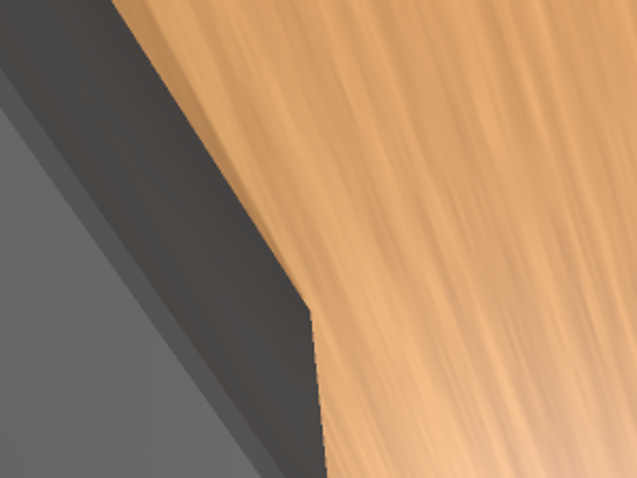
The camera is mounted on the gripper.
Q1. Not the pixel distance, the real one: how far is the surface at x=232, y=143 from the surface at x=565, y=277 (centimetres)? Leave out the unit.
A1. 5.0

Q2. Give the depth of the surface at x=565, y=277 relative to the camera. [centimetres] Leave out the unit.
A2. 16.3

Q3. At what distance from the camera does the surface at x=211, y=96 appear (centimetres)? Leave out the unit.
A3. 15.1

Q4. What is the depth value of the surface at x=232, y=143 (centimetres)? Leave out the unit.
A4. 15.3

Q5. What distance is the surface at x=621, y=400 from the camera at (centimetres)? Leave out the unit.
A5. 17.1

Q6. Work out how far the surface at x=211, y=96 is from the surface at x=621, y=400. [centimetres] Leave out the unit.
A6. 7.5

